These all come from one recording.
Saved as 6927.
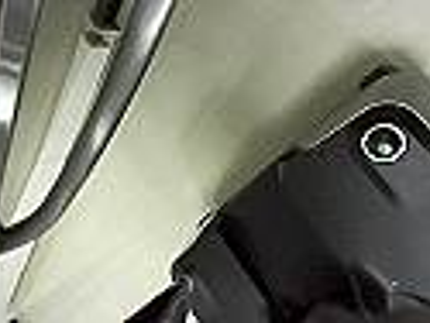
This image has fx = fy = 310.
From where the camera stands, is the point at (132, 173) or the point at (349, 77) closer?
The point at (349, 77).

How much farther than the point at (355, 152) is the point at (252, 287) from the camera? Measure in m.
~0.205 m.

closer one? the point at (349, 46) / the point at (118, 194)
The point at (349, 46).

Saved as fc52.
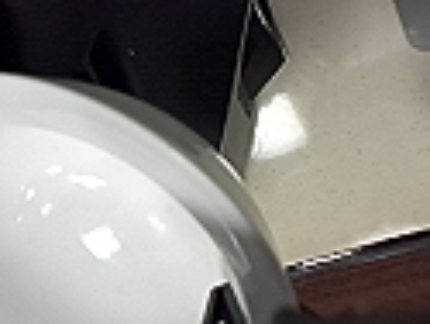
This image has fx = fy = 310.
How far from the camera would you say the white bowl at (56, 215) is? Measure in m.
~0.159 m.

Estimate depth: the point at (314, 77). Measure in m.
~0.683 m.

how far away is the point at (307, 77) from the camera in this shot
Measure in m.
~0.686 m.

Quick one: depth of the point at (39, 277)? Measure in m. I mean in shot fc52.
~0.164 m.

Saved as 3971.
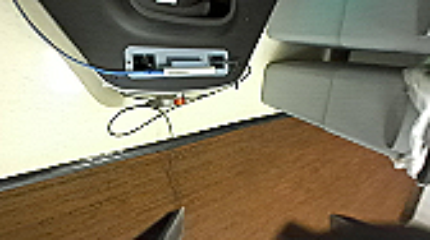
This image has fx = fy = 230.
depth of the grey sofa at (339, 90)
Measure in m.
~0.805 m.

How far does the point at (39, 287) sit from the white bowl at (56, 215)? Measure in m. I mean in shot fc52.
~0.042 m.

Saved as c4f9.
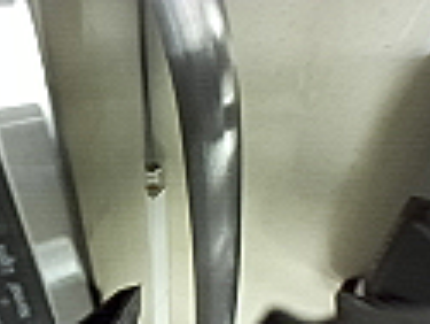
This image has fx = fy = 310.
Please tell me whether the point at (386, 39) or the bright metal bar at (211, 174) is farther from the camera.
The point at (386, 39).

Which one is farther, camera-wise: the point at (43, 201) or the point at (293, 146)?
The point at (293, 146).

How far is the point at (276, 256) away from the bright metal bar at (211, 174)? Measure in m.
~0.873 m.

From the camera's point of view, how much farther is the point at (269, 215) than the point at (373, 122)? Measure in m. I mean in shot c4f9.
~0.215 m.

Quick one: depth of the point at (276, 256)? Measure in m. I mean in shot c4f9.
~0.989 m.

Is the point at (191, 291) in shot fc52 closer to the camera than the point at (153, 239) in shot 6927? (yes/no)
Yes.

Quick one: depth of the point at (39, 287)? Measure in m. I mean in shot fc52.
~0.164 m.

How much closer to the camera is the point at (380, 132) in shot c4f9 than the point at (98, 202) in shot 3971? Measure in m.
0.140 m.

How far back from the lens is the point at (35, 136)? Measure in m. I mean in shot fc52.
~0.138 m.

